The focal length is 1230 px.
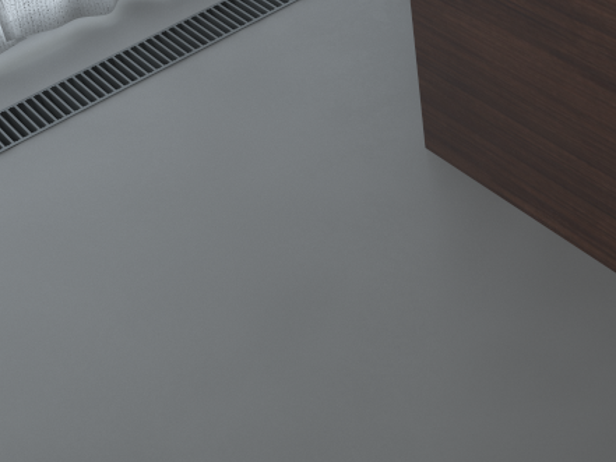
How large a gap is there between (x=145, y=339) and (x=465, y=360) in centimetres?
42

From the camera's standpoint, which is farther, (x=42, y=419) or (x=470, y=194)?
(x=470, y=194)

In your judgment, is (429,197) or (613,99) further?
(429,197)

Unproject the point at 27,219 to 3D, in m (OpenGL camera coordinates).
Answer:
(-0.43, 0.02, -1.89)

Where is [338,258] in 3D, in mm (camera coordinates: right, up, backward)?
(42, -38, -1733)

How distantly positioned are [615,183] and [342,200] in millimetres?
430

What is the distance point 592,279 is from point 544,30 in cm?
35

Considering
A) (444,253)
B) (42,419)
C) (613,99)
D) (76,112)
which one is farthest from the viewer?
(76,112)

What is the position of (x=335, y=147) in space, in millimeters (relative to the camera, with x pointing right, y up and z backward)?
(43, 130, -1917)

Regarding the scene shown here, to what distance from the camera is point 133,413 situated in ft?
5.17

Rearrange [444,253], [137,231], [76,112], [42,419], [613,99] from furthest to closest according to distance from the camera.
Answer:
[76,112], [137,231], [444,253], [42,419], [613,99]

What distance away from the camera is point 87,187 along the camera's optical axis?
1.93 m

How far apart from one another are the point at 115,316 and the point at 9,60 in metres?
0.73

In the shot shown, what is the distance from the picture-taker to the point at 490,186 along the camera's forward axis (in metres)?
1.79

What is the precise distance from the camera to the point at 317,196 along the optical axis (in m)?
1.84

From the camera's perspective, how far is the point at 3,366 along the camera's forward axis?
65.6 inches

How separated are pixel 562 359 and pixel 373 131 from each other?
1.75ft

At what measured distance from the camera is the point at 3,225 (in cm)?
188

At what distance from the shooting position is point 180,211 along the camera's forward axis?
1.85m

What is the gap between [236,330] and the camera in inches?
65.3

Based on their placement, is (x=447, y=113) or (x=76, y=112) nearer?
(x=447, y=113)

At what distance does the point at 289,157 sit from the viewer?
1.91m

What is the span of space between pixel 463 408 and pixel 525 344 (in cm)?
13
